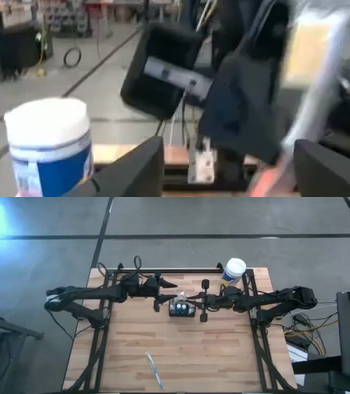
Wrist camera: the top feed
**Question:** Nearer to camera: the spot at pixel x=273, y=195, or the spot at pixel x=239, y=145?
**Answer:** The spot at pixel x=273, y=195.

**Question:** For the spot at pixel x=147, y=176 and the spot at pixel x=34, y=117, which is farther from the camera?
**Answer:** The spot at pixel x=34, y=117.

**Question:** how far between the spot at pixel x=34, y=117 and the spot at pixel x=273, y=195
A rough figure will do. Spell it out.
**Answer:** Forty-one centimetres.

**Question:** Which one is closer to the lens, the spot at pixel x=59, y=156 or the spot at pixel x=316, y=178, in this image?
**Answer:** The spot at pixel x=316, y=178.

**Question:** Could you estimate how far the spot at pixel x=262, y=138 is from the camera? A rough figure will do. Spell it out.
**Answer:** Eighteen centimetres.

**Question:** What is the Euclidean distance between the spot at pixel x=239, y=145 and the spot at pixel x=316, y=178? A rough figure will do. Spell it out.
**Answer:** Ten centimetres.

